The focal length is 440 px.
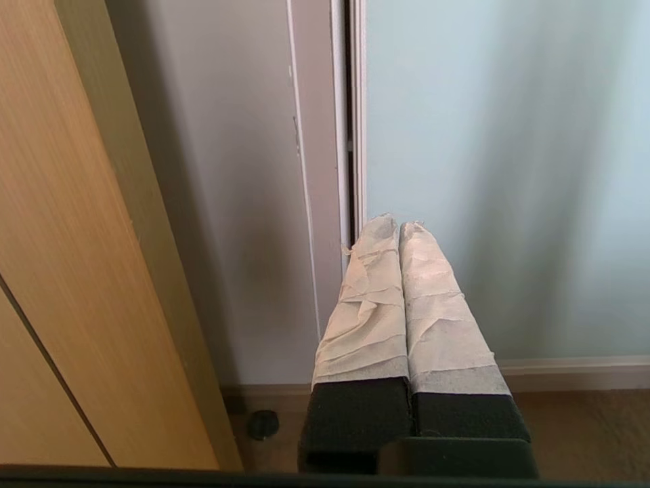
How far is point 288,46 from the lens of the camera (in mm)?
506

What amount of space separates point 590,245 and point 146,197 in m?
0.677

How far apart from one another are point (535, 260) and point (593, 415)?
0.369 meters

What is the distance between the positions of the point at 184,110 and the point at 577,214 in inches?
22.99

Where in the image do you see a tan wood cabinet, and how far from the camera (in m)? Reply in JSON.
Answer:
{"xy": [18, 257], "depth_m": 0.338}

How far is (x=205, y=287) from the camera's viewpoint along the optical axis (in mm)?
682

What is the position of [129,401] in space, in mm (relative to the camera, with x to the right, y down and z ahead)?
(-183, 148, 426)

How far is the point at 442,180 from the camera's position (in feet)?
2.110

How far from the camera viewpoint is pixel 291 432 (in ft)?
2.791

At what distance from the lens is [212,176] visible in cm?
58.3

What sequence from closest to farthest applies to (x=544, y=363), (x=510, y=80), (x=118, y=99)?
1. (x=118, y=99)
2. (x=510, y=80)
3. (x=544, y=363)

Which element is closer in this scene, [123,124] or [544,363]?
[123,124]

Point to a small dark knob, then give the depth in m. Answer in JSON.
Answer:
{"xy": [262, 424], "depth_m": 0.854}

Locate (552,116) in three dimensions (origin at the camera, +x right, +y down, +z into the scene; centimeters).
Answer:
(31.1, -17.3, 58.6)

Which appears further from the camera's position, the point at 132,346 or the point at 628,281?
the point at 628,281

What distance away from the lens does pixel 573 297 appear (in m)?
0.758

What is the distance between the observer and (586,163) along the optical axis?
62.1 cm

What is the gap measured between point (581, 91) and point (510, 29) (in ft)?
0.434

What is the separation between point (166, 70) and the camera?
0.510 metres
